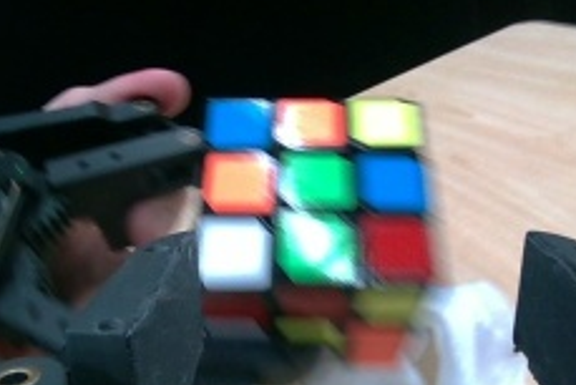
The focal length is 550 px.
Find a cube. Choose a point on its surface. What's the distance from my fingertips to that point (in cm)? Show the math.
Where the fingertips would meet: at (358, 268), depth ≈ 11.2 cm
Cube: at (318, 205), depth ≈ 13.0 cm
Forward = object depth − fingertip depth = 13.0 − 11.2 = 1.8 cm
Right of the fingertips ≈ -0.8 cm
Down from the fingertips ≈ -1.4 cm
Total distance = √(forward² + right² + down²) = √(1.8² + (-0.8)² + (-1.4)²) = 2.4 cm
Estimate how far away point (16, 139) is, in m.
0.17
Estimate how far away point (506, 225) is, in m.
0.32
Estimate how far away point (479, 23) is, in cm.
135.7
